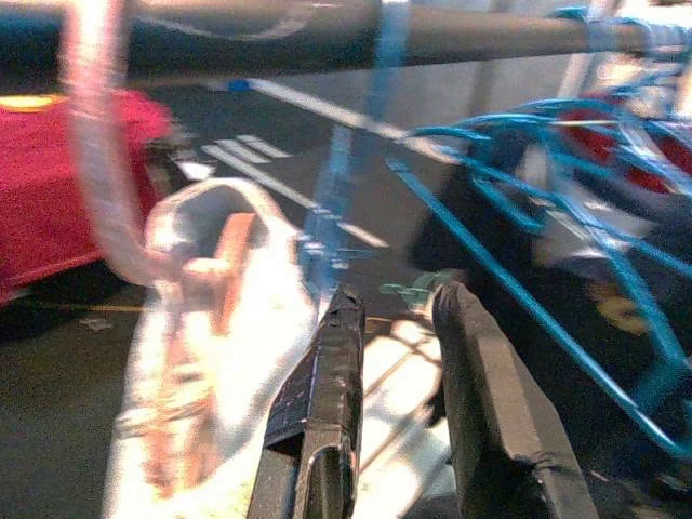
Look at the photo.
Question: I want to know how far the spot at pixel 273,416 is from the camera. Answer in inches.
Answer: 2.8 in

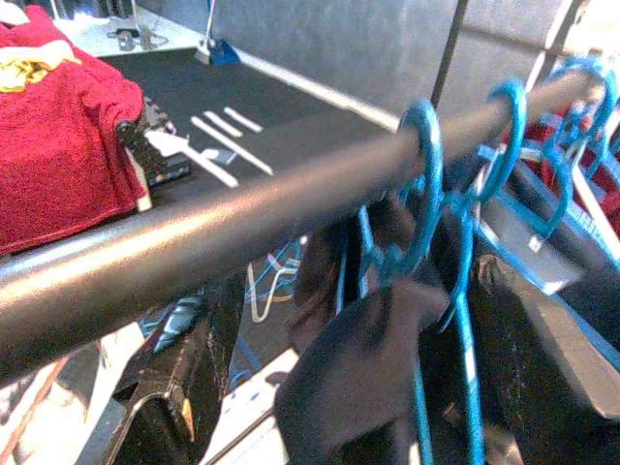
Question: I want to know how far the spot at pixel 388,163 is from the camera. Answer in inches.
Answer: 5.0 in

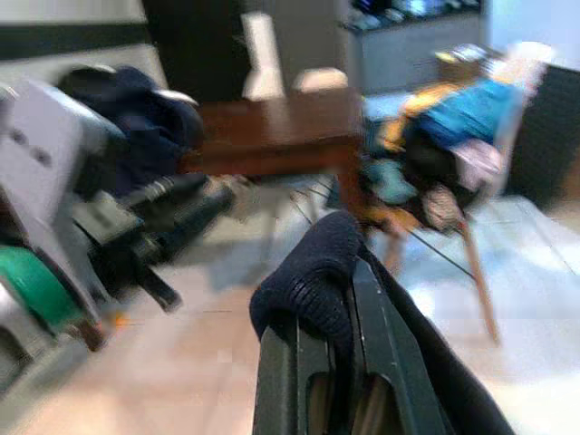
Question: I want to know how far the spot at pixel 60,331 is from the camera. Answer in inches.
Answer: 7.1 in

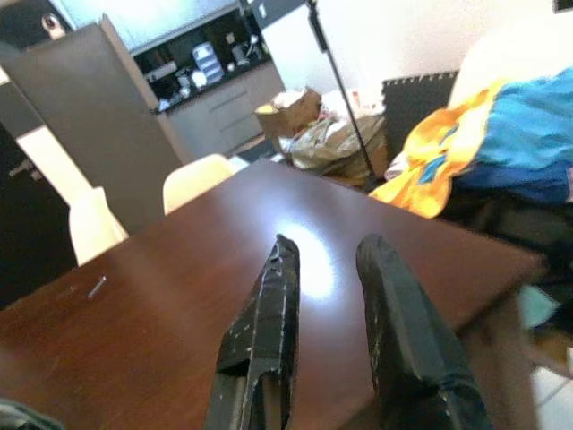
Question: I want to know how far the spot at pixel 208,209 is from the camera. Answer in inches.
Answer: 31.8 in

